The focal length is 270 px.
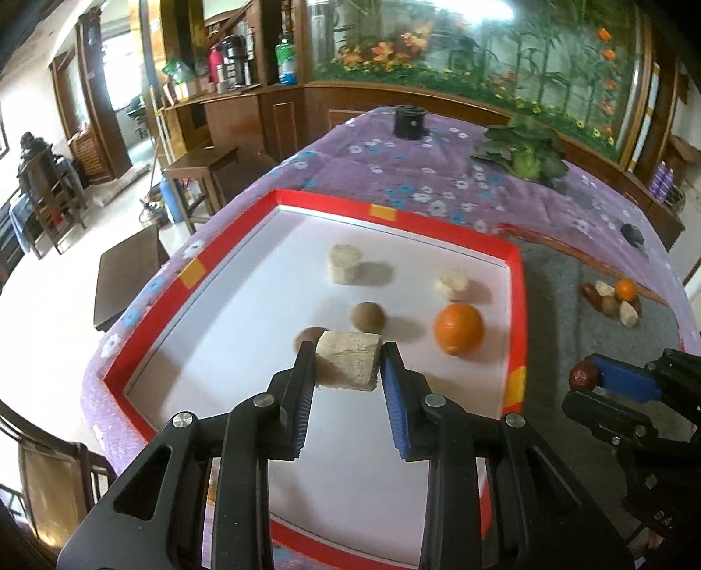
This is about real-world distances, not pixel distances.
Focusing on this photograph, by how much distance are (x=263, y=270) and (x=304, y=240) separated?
5.2 centimetres

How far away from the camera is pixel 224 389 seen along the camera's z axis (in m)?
0.162

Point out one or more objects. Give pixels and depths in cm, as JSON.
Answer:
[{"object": "red-rimmed tray", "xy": [516, 280], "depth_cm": 19.7}, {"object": "pale cut chunk", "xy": [348, 365], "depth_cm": 10.8}]

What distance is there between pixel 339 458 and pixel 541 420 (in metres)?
0.145

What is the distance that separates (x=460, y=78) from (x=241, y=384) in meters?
1.478

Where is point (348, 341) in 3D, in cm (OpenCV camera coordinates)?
(0.0, 2.4, 11.4)

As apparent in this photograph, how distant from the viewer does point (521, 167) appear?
0.361m

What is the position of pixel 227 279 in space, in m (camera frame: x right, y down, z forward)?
(-0.109, -0.006, 0.227)

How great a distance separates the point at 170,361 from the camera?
6.81 inches

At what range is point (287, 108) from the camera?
1215 millimetres

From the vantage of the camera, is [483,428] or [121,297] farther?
[121,297]

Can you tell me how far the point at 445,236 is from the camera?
243 mm

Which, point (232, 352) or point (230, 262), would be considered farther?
point (230, 262)

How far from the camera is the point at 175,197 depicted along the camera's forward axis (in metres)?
1.391

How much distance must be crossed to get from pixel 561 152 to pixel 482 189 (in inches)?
7.93

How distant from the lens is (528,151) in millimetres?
339

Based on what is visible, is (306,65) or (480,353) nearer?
(480,353)

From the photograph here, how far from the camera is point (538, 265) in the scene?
240 mm
